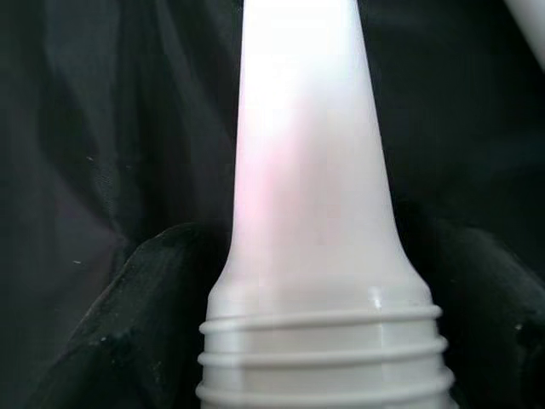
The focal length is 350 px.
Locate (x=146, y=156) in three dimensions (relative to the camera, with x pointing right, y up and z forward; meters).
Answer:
(-0.044, 0.015, 0.121)

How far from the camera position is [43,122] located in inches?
5.39

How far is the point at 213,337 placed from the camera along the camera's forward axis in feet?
0.207

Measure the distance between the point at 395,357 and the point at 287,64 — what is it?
6.6cm

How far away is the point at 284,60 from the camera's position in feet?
0.271

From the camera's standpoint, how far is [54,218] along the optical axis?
4.57 inches

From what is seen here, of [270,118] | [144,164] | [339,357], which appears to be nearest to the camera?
[339,357]

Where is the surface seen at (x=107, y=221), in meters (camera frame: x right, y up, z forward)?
(-0.053, -0.007, 0.111)

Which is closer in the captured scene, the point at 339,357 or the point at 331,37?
the point at 339,357

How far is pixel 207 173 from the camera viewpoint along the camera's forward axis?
11.4cm

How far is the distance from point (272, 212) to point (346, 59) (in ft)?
0.141

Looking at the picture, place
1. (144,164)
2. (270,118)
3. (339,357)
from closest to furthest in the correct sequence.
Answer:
(339,357), (270,118), (144,164)

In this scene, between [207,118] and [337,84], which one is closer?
[337,84]

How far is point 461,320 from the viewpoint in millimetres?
63

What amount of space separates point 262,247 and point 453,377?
0.042m

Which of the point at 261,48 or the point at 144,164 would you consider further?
the point at 144,164

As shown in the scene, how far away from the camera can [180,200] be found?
110mm

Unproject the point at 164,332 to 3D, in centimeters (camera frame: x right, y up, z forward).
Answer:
(-1.9, -2.4, 6.1)

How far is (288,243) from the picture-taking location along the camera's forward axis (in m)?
0.065

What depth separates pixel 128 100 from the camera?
0.446ft

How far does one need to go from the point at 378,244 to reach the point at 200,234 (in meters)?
0.040

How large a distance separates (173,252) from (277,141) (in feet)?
0.105
